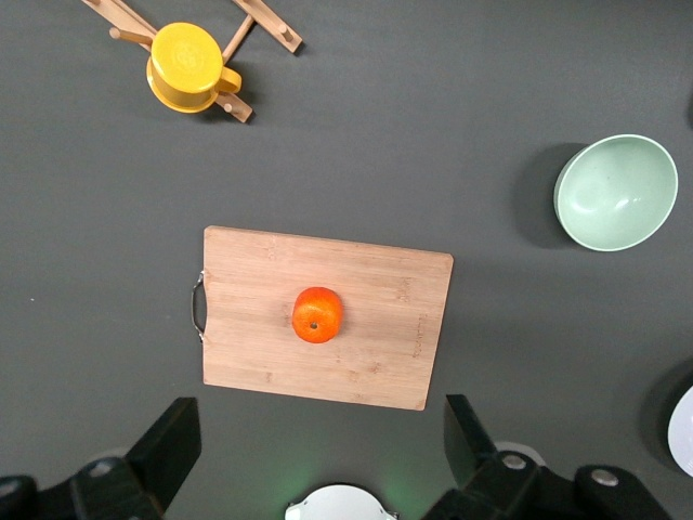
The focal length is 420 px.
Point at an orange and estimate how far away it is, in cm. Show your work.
Position in the image: (316, 319)
Edge pixels: (317, 287), (317, 342)
Size in the image = 342 - 287 = 55 px
Physical size: about 7.1 cm
Depth = focal length * physical size / size in the image = 420 * 7.1 / 55 = 54.2 cm
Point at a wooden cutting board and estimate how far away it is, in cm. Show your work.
Position in the image: (376, 363)
Edge pixels: (207, 305), (439, 333)
Size in the image = sqrt((439 - 207)^2 + (333 - 305)^2) = 234 px
Physical size: about 32.4 cm
Depth = focal length * physical size / size in the image = 420 * 32.4 / 234 = 58.2 cm
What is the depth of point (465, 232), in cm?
55.2
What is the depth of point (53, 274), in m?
0.589
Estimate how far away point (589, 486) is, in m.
0.094
